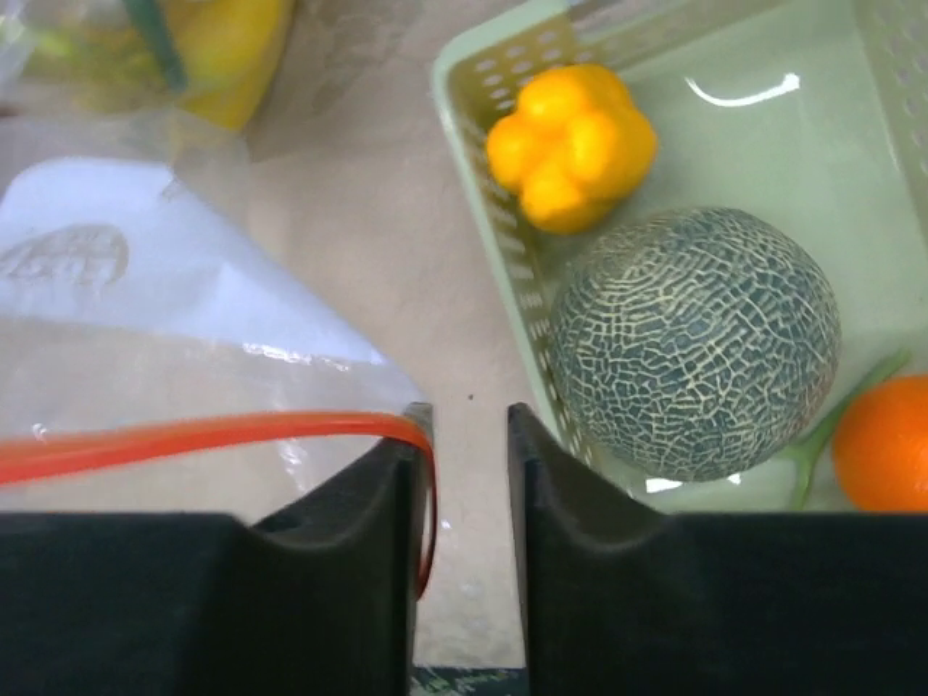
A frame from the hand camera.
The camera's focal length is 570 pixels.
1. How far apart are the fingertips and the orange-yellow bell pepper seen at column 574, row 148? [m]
0.142 m.
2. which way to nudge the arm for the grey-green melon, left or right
Right.
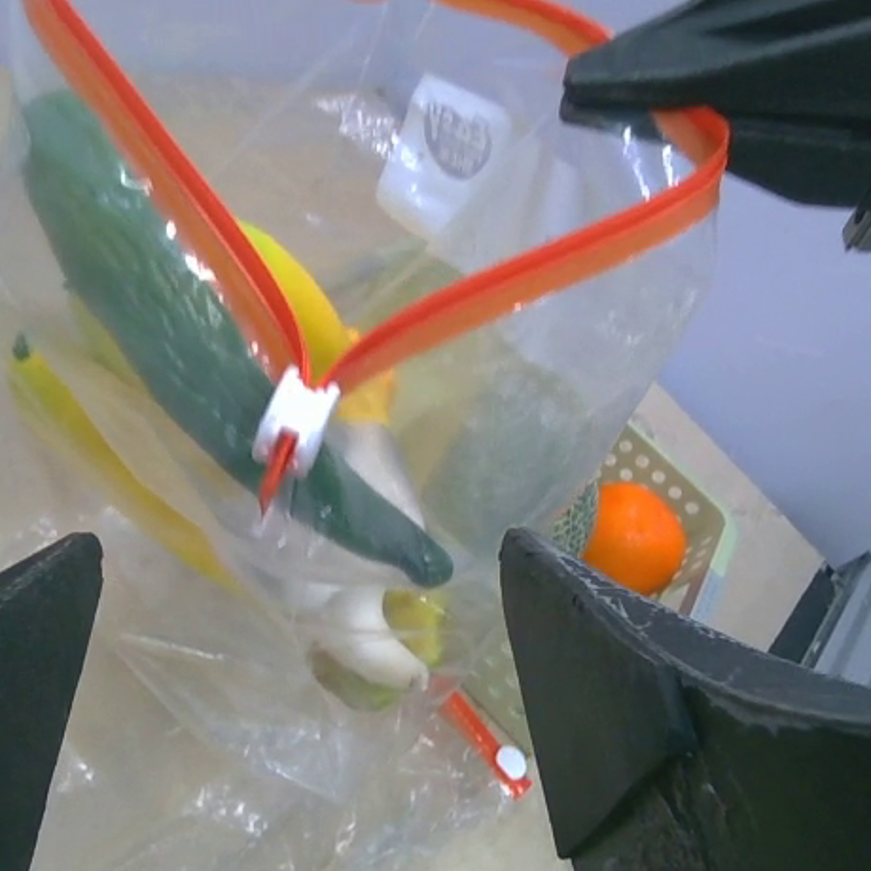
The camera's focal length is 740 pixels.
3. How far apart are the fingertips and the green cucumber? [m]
0.049 m.
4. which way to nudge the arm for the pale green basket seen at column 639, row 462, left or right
Right.
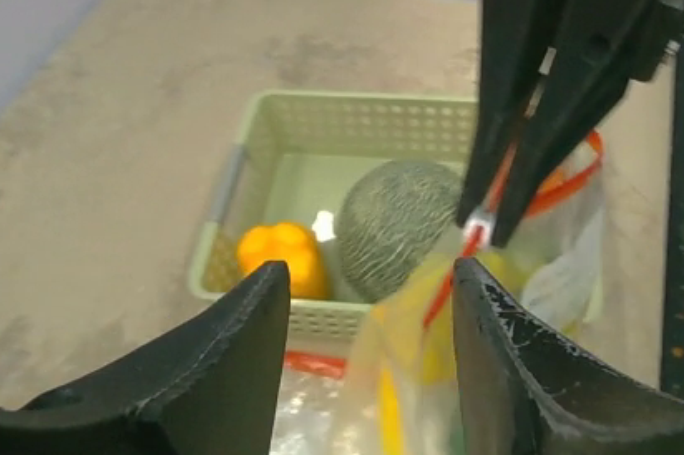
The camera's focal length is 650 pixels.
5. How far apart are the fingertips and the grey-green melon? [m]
0.303 m.
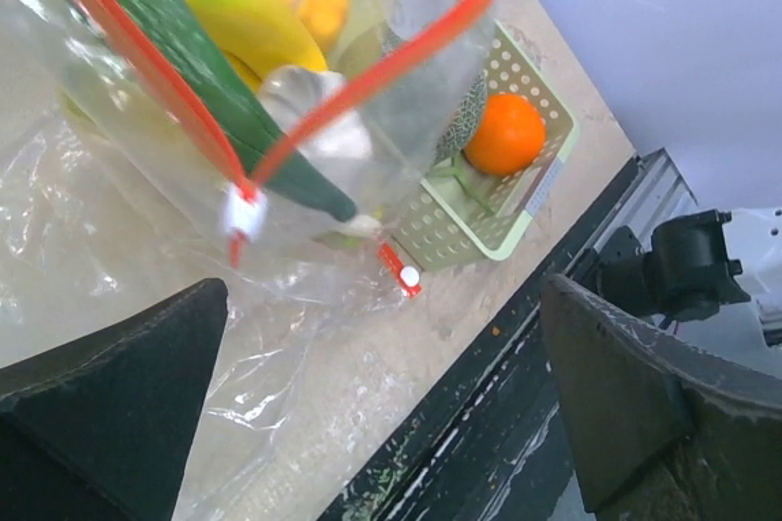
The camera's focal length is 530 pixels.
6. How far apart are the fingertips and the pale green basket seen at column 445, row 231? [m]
0.246 m.
